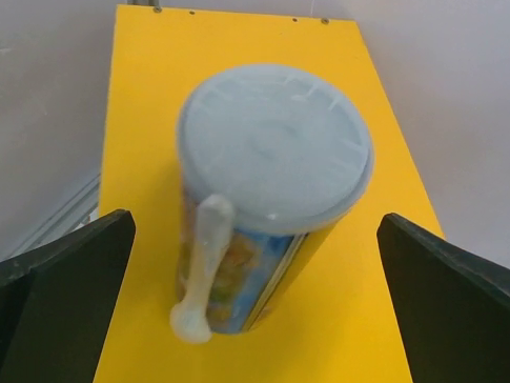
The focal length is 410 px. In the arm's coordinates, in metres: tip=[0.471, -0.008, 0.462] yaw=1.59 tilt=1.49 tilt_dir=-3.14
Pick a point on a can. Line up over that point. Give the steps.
Can: at (274, 144)
Spot straight below the gripper: (250, 222)
Error right in the picture ≈ 0.000 m
Error up in the picture ≈ 0.007 m
Picture right, in the arm's axes = (cos(yaw), sin(yaw)) = (cos(1.59), sin(1.59)) = (-0.019, 1.000)
Picture up, in the arm's axes = (-sin(yaw), cos(yaw)) = (-1.000, -0.019)
Move = error right × picture right + error up × picture up = 0.000 × (-0.019, 1.000) + 0.007 × (-1.000, -0.019) = (-0.007, 0.000) m
Target = tip + move = (0.471, -0.008) + (-0.007, 0.000) = (0.464, -0.008) m
Length of the move = √((-0.007)² + 0.000²) = 0.007 m
Lined up before the move (within 0.02 m)? 0.007 < 0.02, so yes
